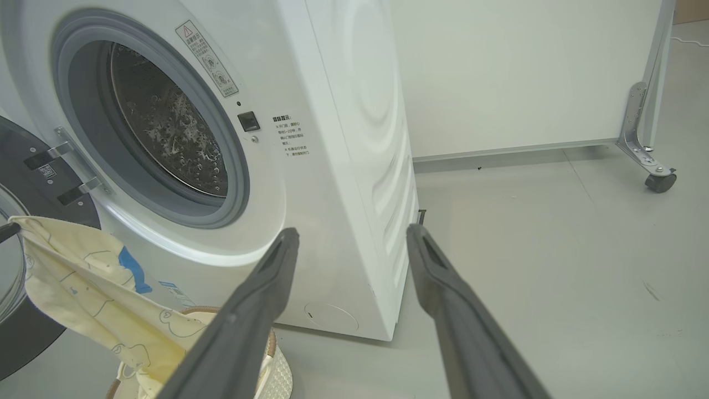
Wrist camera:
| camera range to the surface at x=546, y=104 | 0.82 metres |
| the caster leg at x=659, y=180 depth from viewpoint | 0.71 metres |
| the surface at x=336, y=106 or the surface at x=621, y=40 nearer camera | The surface at x=336, y=106 |
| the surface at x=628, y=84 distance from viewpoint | 0.74 metres |
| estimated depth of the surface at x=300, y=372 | 0.57 metres |
